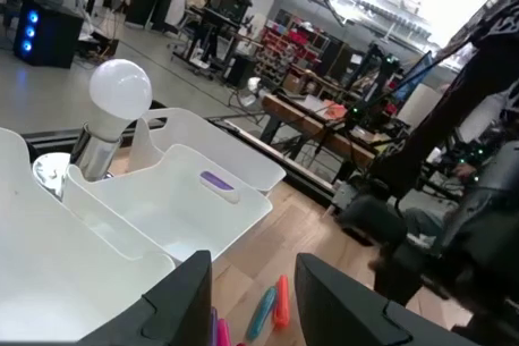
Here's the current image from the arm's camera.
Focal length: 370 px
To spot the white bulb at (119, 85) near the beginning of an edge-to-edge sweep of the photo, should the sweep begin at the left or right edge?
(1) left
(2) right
1
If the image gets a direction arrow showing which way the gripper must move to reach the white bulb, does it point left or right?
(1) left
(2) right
1
